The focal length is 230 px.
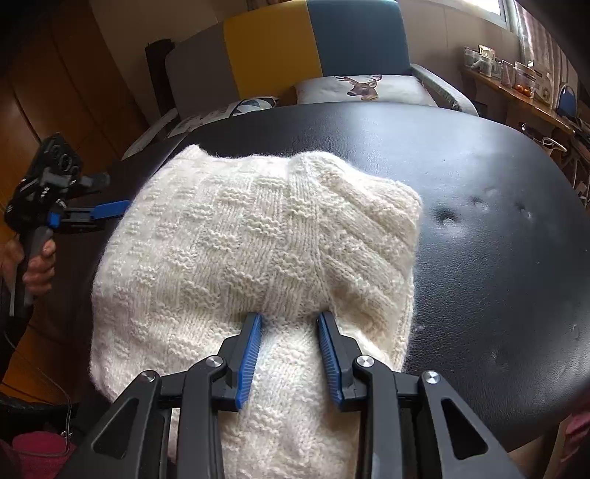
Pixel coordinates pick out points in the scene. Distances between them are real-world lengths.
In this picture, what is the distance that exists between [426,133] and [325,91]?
508mm

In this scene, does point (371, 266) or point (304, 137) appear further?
point (304, 137)

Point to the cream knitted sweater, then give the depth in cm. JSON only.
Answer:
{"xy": [254, 258], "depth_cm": 11.9}

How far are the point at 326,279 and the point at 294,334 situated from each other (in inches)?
1.28

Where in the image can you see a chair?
[313,44]

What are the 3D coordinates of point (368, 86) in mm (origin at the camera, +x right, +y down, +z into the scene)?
(262, -567, 565)

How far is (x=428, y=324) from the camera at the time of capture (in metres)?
0.139

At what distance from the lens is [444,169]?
0.219 meters

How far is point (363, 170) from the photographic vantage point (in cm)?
24.4

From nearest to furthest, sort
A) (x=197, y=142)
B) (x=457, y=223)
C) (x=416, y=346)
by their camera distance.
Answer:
(x=416, y=346)
(x=457, y=223)
(x=197, y=142)

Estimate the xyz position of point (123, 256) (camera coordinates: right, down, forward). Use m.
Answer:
(-0.117, 0.000, 0.128)

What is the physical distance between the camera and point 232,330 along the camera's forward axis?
111mm

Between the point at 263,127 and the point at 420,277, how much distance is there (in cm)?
36.8

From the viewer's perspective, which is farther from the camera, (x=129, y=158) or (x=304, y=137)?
(x=129, y=158)

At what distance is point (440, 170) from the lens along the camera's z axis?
219 millimetres

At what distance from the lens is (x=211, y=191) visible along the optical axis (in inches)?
5.73

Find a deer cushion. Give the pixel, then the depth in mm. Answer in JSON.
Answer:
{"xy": [361, 88], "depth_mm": 571}

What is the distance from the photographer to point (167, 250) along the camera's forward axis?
12.7cm

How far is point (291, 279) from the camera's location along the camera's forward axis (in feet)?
0.375

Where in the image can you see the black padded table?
[498,228]

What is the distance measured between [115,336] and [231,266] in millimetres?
102
